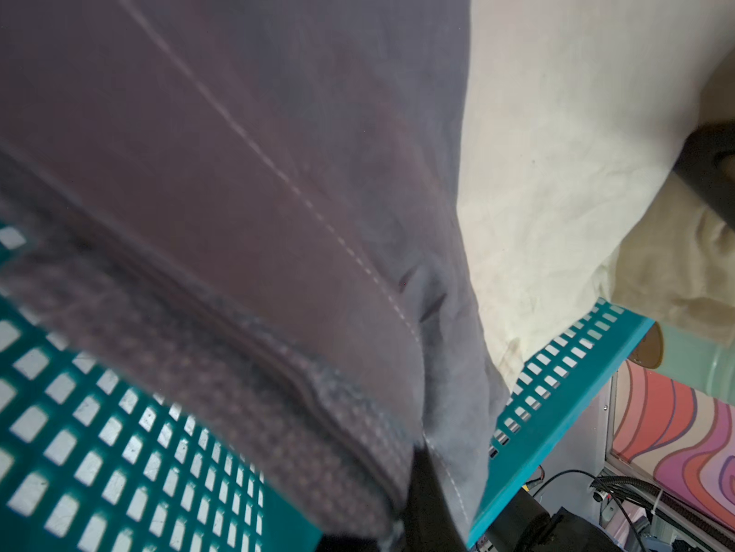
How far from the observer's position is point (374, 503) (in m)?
0.067

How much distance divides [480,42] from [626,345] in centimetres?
23.3

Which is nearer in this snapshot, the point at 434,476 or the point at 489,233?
the point at 434,476

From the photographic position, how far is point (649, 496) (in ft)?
1.598

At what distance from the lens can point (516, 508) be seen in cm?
30.2

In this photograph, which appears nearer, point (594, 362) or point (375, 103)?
point (375, 103)

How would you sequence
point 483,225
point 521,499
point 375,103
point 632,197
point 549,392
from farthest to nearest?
point 521,499 > point 549,392 > point 632,197 > point 483,225 > point 375,103

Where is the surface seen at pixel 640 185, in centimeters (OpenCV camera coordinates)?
(11.6, -3.6, 12.1)

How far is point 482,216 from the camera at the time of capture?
0.100m

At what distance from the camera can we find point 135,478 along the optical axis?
12.0 cm

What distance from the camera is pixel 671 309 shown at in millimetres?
155

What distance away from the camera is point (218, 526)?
14.8 centimetres

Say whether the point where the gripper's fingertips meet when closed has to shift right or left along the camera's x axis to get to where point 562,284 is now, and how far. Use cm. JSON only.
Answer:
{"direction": "right", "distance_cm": 8.6}

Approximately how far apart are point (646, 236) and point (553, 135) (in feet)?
0.337

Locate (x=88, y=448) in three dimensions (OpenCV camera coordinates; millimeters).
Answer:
(-90, 53, 109)

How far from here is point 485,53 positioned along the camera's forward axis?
0.247ft

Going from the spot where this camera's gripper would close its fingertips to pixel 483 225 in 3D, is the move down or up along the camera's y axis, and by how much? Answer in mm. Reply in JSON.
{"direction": "up", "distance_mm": 65}

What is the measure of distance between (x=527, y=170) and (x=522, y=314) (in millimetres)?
68

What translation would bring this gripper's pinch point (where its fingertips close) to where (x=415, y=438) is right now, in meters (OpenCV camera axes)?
(0.004, -0.011, -0.018)

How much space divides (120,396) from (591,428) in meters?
0.601

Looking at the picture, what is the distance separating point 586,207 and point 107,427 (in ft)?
0.642

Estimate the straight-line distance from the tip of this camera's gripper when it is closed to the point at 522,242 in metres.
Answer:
0.084

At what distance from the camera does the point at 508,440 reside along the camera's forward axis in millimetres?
188

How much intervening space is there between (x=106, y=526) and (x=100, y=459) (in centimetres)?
1.9

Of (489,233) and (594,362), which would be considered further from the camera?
(594,362)

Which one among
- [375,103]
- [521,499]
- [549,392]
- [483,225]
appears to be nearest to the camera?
[375,103]

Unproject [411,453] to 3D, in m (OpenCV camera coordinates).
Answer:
(0.012, 0.042, 0.078)
